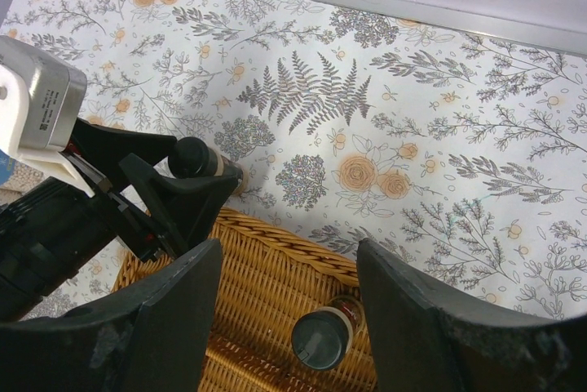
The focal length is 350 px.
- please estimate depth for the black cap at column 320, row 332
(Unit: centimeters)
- Around 25.1 centimeters.
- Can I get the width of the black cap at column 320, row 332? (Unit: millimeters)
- Best guess: 40 millimeters.
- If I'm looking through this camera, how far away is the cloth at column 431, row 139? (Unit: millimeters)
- It's roughly 366 millimeters from the lens.
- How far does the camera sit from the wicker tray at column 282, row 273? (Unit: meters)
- About 0.374 meters from the camera.
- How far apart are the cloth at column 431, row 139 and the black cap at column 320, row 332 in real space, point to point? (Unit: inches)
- Roughly 9.1 inches in a straight line.
